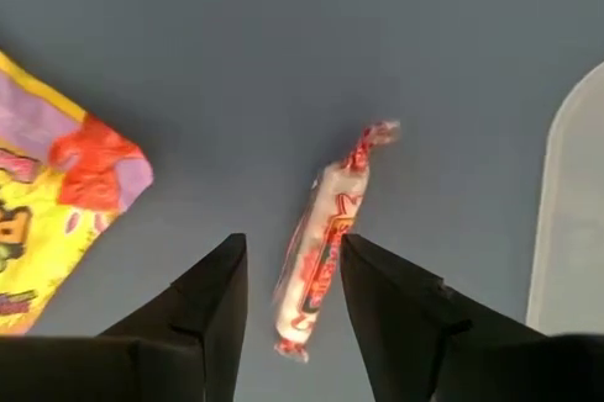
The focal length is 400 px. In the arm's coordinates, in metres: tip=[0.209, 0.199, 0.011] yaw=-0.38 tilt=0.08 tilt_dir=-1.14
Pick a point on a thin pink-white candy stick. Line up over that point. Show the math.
Thin pink-white candy stick: at (318, 254)
Spot straight below the gripper: (297, 234)
Gap right in the picture ≈ 0.007 m
Gap up in the picture ≈ -0.007 m
Picture right, in the arm's axes = (cos(yaw), sin(yaw)) = (cos(-0.38), sin(-0.38)) = (0.929, -0.371)
Picture up, in the arm's axes = (-sin(yaw), cos(yaw)) = (0.371, 0.929)
Move = gap right × picture right + gap up × picture up = 0.007 × (0.929, -0.371) + (-0.007) × (0.371, 0.929) = (0.004, -0.009) m
Target = tip + move = (0.209, 0.199) + (0.004, -0.009) = (0.213, 0.190) m
Length of the move = √(0.004² + (-0.009)²) = 0.010 m
Lined up before the move (within 0.02 m)? 0.010 < 0.02, so yes
